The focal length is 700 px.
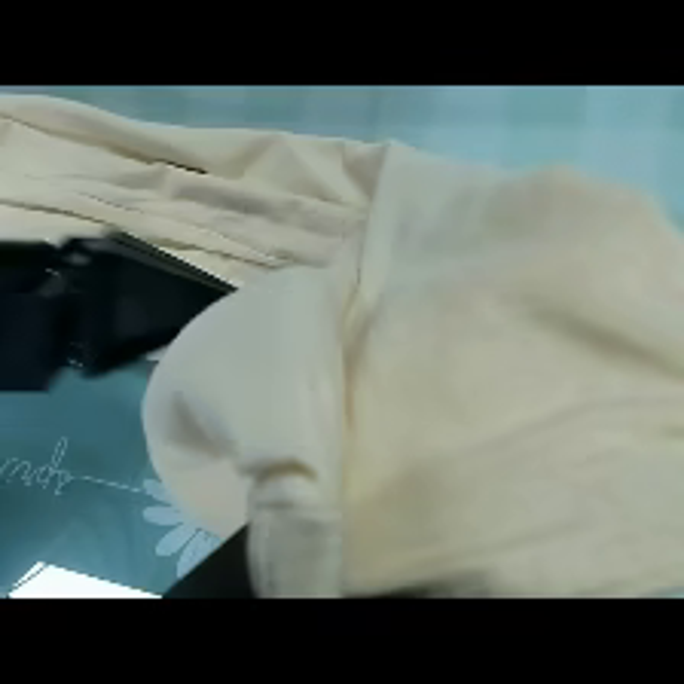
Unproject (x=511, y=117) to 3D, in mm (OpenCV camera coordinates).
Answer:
(116, -142, 378)

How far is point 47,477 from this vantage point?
0.54 m

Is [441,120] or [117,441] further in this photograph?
[117,441]

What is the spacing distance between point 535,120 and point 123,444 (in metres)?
0.34

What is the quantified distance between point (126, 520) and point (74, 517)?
0.157 ft

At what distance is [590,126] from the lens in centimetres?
36.5

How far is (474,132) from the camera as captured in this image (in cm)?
38.6

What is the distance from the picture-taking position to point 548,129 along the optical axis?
1.222ft

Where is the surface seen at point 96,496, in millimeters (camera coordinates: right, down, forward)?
(-150, 86, 526)

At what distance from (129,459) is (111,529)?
0.06m

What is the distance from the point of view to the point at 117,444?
0.51m

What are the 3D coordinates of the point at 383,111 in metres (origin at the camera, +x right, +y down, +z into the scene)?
(0.050, -0.155, 0.403)

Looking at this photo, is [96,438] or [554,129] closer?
[554,129]

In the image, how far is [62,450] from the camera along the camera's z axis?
0.53 meters

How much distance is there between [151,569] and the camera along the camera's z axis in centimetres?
51.6

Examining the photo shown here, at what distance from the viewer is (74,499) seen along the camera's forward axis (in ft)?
1.75

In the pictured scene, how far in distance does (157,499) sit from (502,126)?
1.092 ft

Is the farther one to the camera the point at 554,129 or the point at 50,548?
the point at 50,548

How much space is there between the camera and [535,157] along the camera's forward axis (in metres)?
0.38

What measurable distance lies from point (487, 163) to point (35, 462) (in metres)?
0.39

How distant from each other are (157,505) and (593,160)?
357mm
